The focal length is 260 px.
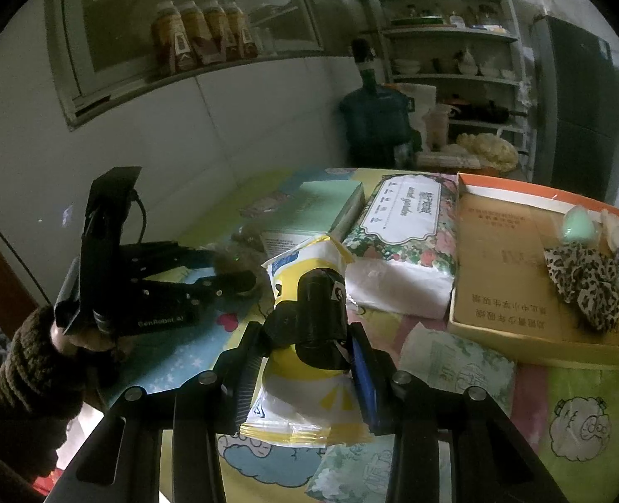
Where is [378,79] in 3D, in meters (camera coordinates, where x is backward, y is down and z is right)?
(-1.323, -1.109, 0.444)

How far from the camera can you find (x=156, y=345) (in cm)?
21.6

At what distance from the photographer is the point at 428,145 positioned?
115.9cm

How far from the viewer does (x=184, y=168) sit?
15.90 inches

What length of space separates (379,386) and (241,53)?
0.65 m

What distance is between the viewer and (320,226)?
18.5 centimetres

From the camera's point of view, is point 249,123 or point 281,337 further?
point 249,123

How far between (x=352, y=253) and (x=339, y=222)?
33mm

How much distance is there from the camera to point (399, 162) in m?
0.87

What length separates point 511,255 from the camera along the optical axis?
0.619ft

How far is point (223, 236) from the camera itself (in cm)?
35.3

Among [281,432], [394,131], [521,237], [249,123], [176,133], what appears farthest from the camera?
[394,131]

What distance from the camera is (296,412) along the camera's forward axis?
8.4 cm

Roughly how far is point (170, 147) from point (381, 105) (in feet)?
2.41

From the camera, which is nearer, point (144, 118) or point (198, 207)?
point (144, 118)

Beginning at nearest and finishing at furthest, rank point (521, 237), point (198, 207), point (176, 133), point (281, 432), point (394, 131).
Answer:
point (281, 432) < point (521, 237) < point (176, 133) < point (198, 207) < point (394, 131)

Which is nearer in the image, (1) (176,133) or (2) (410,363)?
(2) (410,363)

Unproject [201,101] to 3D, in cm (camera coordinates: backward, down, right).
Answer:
(-40.1, -29.4, -20.7)

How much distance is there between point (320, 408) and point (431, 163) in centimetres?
95.3

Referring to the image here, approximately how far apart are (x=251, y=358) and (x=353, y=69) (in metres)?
1.28

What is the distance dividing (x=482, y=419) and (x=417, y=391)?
0.02m

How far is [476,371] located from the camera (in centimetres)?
10.5

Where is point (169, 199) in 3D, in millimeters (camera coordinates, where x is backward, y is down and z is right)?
(-387, -92, -241)
